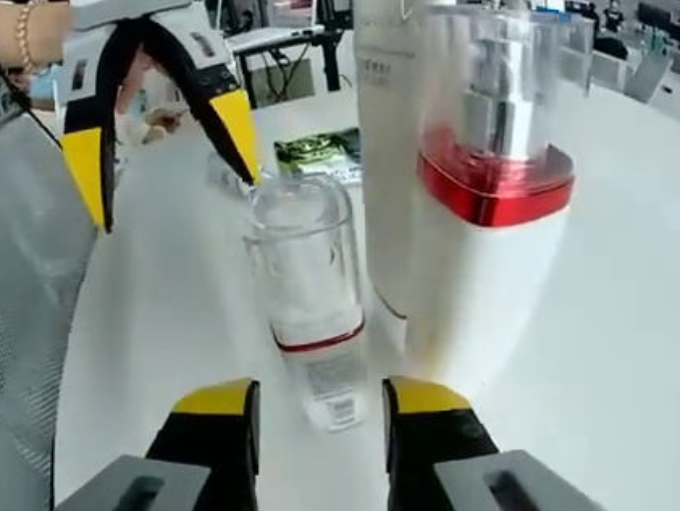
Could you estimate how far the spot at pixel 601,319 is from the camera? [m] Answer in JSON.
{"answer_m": 0.177}
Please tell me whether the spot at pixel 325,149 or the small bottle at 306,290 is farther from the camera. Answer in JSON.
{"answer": "spot at pixel 325,149"}
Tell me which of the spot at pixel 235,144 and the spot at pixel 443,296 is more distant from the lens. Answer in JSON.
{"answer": "spot at pixel 235,144"}
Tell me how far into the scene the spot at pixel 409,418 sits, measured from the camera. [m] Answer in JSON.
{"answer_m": 0.087}
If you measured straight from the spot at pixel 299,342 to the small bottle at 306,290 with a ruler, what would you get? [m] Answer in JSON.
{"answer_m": 0.018}
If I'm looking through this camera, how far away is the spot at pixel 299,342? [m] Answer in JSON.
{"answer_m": 0.095}
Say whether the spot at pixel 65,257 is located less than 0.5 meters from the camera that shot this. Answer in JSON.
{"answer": true}
